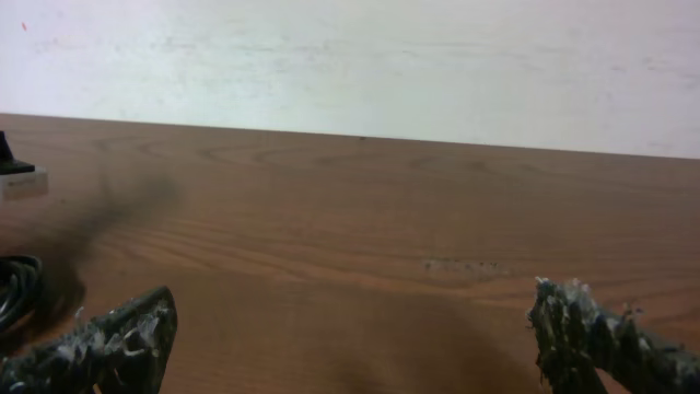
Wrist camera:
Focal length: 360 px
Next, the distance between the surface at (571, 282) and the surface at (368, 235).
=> Just about 7.9 inches.
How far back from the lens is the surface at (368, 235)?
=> It's roughly 15.3 inches from the lens.
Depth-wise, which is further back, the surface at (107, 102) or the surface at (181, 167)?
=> The surface at (107, 102), by depth.
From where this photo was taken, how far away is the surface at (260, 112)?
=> Maybe 24.8 inches.
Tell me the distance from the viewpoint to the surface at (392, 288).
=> The depth is 12.8 inches.
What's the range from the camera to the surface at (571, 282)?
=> Its depth is about 13.0 inches.
